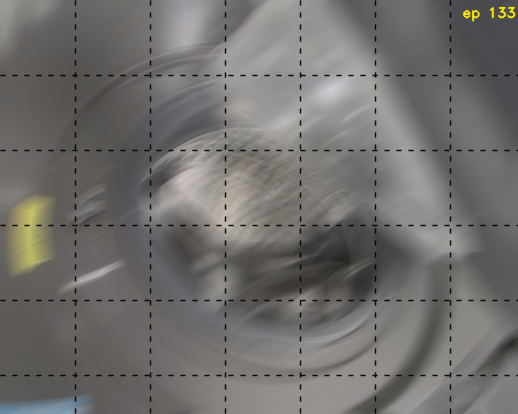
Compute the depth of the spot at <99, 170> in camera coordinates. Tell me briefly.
Maybe 29.6 centimetres.
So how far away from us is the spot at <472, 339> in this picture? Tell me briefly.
The spot at <472, 339> sits about 33.5 centimetres away.
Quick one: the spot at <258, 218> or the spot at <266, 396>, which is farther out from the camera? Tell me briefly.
The spot at <258, 218> is further away.
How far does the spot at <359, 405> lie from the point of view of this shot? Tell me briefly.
About 27.2 centimetres from the camera.
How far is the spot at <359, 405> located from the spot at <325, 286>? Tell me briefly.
The distance is about 41.0 centimetres.
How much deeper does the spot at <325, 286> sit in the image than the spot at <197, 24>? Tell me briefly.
24.0 centimetres.
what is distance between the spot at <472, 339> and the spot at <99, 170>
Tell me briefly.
41.9 centimetres
